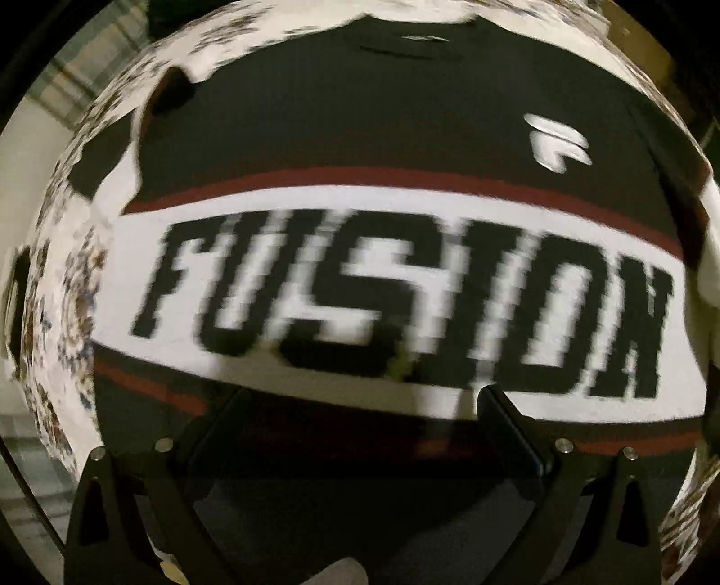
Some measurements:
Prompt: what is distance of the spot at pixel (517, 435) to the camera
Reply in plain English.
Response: Maybe 2.9in.

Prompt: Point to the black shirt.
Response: (341, 134)

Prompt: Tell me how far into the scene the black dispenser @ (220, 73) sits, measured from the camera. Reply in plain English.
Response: This photo doesn't show any black dispenser.

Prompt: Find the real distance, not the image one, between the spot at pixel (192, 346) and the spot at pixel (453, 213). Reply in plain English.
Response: My estimate is 6.2in.

